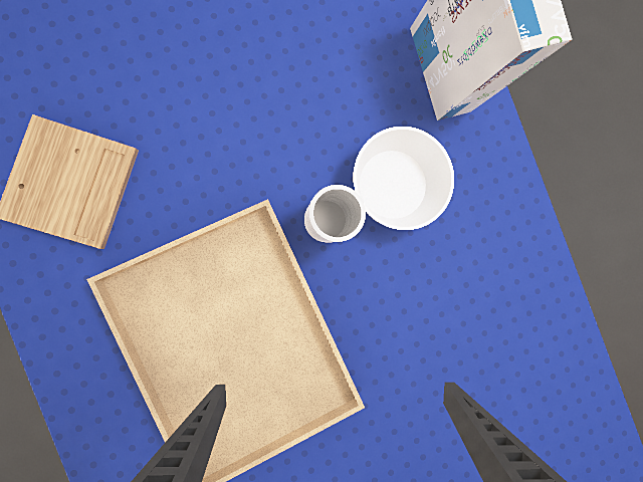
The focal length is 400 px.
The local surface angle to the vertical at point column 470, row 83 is 0 deg.
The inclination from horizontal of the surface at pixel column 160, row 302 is 0 deg.
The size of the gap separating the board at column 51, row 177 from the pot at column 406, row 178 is 219 mm.
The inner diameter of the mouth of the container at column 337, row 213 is 43 mm.
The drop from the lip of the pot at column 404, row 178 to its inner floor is 38 mm.
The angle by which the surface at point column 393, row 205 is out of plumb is 90 deg.
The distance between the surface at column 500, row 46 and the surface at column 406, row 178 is 156 mm.
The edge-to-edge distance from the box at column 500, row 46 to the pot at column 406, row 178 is 39 mm.
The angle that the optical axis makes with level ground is 83 deg.
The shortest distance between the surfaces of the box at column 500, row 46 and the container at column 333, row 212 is 143 mm.
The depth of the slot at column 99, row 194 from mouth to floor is 4 mm.
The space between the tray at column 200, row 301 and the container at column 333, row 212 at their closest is 24 mm.
